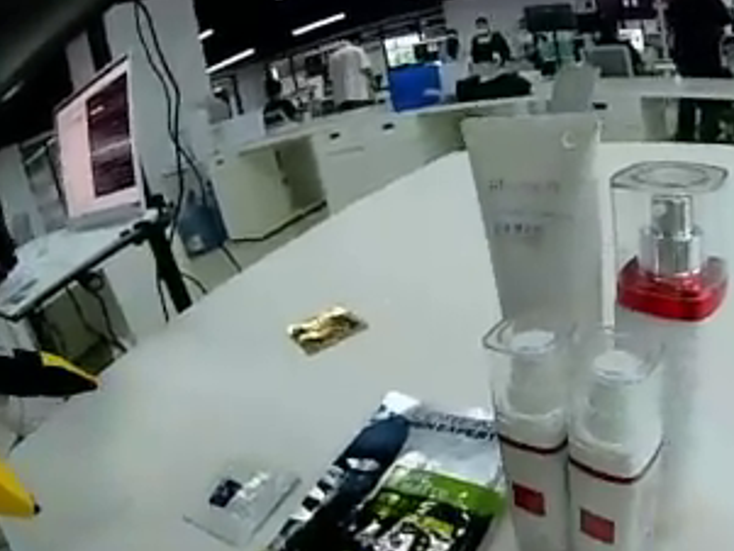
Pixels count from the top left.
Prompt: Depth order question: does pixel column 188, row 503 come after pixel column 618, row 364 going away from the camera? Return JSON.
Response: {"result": true}

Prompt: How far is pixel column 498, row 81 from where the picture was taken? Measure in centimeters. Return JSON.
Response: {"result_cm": 257.3}

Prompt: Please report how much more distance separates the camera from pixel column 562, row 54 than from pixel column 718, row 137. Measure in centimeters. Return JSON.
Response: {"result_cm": 207.1}

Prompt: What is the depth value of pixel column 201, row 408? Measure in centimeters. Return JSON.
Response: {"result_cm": 43.9}

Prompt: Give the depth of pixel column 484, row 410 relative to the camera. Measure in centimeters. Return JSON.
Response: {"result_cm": 32.3}

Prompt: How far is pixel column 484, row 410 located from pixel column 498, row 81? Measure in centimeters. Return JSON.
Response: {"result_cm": 259.1}

